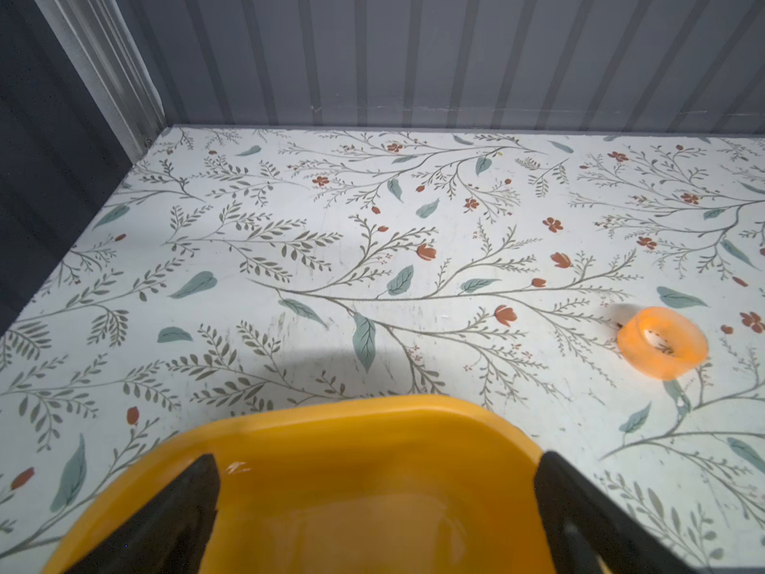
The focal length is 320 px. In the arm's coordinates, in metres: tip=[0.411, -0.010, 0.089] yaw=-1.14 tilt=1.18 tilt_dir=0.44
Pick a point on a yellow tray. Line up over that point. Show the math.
Yellow tray: at (365, 417)
Spot straight below the gripper: (374, 514)
Offset right in the image ≈ -0.003 m
Offset up in the image ≈ 0.019 m
Image right, in the arm's axes = (cos(yaw), sin(yaw)) = (cos(-1.14), sin(-1.14)) = (0.418, -0.909)
Image up, in the arm's axes = (-sin(yaw), cos(yaw)) = (0.909, 0.418)
Move = offset right × image right + offset up × image up = -0.003 × (0.418, -0.909) + 0.019 × (0.909, 0.418) = (0.016, 0.011) m
Target = tip + move = (0.411, -0.010) + (0.016, 0.011) = (0.427, 0.001) m
Length of the move = √(0.016² + 0.011²) = 0.019 m
Lined up before moving (within 0.02 m)? 0.019 < 0.02, so yes
